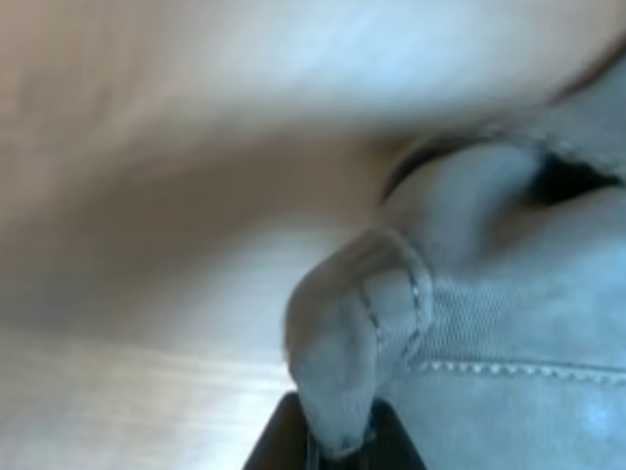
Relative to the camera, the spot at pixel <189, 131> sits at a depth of 13.5 inches.
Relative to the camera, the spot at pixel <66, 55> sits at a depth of 12.9 inches.
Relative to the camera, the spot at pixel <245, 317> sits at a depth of 14.2 inches.
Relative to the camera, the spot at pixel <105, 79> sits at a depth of 13.1 inches.
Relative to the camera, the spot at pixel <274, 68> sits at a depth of 13.5 inches.
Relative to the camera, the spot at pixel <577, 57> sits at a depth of 14.3 inches.
